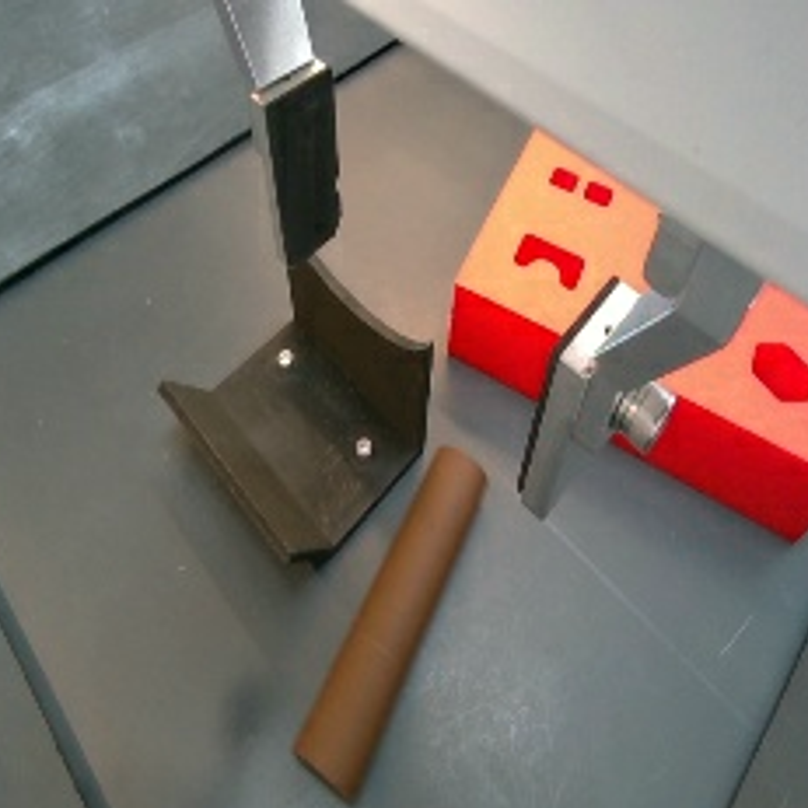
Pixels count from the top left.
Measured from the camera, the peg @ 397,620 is 27 cm away.
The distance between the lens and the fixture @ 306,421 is 34 cm.
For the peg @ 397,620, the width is 3 cm.
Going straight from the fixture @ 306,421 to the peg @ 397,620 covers 12 cm.
